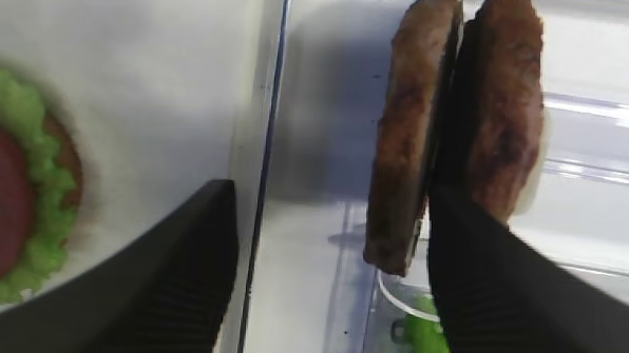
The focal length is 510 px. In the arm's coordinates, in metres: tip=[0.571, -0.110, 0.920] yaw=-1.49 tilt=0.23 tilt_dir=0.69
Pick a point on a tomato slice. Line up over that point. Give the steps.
Tomato slice: at (17, 197)
Going straight down, the gripper lands at: (369, 115)
Offset right in the image ≈ -0.141 m
Offset up in the image ≈ -0.032 m
Image right, in the arm's axes = (cos(yaw), sin(yaw)) = (cos(-1.49), sin(-1.49)) = (0.081, -0.997)
Image up, in the arm's axes = (-sin(yaw), cos(yaw)) = (0.997, 0.081)
Move = offset right · image right + offset up · image up = -0.141 · (0.081, -0.997) + (-0.032) · (0.997, 0.081) = (-0.043, 0.138) m
Goal = tip + move = (0.571, -0.110) + (-0.043, 0.138) = (0.528, 0.028) m
Length of the move = √((-0.043)² + 0.138²) = 0.145 m
Lined up to begin with (within 0.02 m)? 0.145 ≥ 0.02, so no
